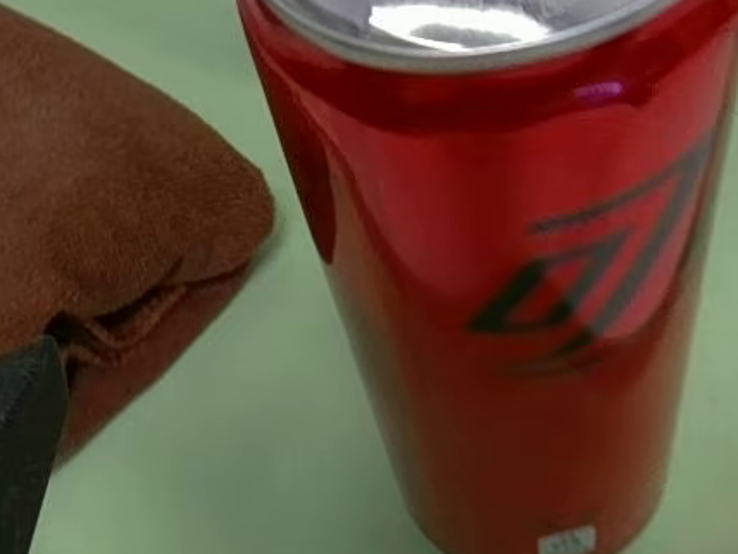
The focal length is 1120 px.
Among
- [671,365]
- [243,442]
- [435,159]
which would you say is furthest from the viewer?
[243,442]

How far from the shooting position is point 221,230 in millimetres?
254

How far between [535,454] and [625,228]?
0.054m

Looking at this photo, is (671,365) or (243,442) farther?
(243,442)

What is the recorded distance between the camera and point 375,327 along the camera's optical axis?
153 millimetres

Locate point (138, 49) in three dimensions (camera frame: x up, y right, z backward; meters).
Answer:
(0.063, -0.065, -0.329)

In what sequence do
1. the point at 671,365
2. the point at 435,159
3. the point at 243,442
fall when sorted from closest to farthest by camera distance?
1. the point at 435,159
2. the point at 671,365
3. the point at 243,442

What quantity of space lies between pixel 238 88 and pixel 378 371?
165 mm

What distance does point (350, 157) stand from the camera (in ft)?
0.395

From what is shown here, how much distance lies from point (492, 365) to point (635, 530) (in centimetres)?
8.9

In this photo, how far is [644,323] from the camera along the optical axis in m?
0.149

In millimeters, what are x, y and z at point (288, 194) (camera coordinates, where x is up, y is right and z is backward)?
(20, -20, -291)

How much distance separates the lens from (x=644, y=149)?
0.387 ft

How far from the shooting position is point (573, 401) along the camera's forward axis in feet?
0.516

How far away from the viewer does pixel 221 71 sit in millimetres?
319

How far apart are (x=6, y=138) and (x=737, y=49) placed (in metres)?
0.172

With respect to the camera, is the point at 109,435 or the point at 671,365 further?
the point at 109,435

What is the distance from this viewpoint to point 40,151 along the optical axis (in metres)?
0.243

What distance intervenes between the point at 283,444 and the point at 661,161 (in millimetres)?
147

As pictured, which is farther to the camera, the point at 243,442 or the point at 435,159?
the point at 243,442

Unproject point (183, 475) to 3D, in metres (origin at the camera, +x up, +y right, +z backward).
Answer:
(-0.045, -0.042, -0.249)

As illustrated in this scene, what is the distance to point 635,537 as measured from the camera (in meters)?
0.221
